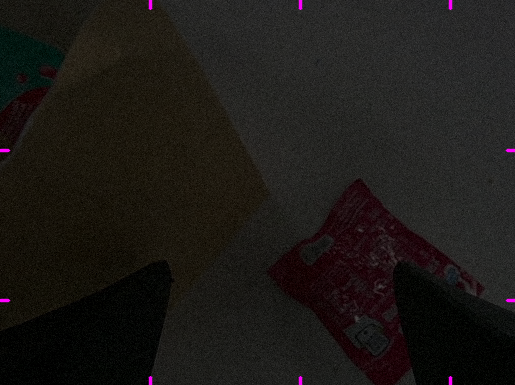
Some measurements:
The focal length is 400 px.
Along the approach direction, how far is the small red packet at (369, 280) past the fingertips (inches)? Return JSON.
{"value_in": 1.9}
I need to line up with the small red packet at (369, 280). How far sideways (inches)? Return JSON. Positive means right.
{"right_in": 2.1}
